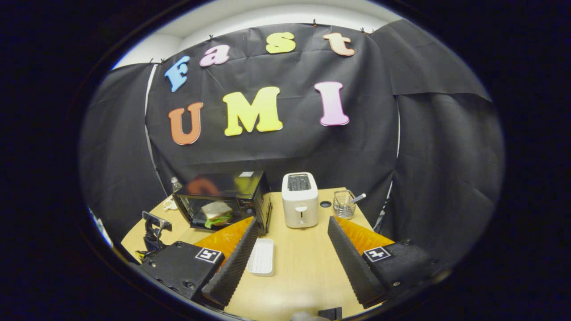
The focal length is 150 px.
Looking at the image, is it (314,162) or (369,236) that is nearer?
(369,236)

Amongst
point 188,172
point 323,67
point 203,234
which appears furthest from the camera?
point 188,172

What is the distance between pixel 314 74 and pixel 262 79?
0.30 m

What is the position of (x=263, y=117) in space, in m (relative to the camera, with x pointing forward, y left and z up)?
(0.756, 0.140, 0.299)

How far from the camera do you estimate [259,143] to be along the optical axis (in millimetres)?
793

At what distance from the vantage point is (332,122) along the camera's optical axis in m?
0.72

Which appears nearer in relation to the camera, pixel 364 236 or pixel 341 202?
pixel 364 236

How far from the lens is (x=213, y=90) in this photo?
703mm

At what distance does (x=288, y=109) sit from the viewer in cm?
73.4

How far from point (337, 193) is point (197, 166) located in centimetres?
87.8

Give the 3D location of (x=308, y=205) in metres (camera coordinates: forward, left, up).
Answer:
(0.438, -0.065, -0.149)

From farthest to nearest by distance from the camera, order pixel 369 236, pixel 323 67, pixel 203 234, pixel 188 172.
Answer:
1. pixel 188 172
2. pixel 323 67
3. pixel 203 234
4. pixel 369 236

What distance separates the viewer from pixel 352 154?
76.6 cm

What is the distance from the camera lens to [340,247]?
95mm

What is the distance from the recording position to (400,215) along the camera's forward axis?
0.65 meters

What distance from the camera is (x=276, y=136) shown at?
776 mm

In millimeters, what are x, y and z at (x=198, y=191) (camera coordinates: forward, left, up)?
(429, 317, -108)

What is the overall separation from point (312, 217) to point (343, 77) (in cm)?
82.7

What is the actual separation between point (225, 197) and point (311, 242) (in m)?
0.31

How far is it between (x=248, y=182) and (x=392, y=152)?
837mm

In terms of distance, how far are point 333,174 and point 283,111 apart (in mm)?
494

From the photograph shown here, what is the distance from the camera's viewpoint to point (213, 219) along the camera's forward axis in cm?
45.6
